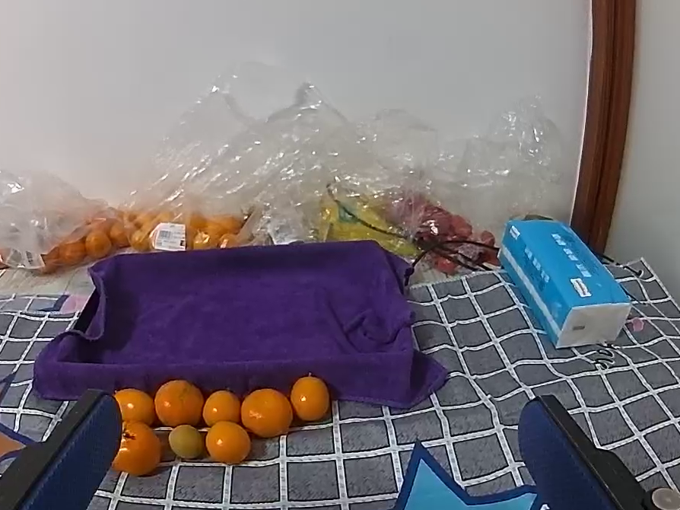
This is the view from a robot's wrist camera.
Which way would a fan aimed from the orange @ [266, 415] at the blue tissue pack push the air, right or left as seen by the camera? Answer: Right
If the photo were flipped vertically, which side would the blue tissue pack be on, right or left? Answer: Right
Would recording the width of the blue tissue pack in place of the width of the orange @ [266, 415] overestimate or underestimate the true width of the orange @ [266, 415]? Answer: Overestimate
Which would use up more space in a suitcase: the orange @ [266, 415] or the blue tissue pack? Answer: The blue tissue pack
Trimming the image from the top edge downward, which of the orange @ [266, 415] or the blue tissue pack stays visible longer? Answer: The orange
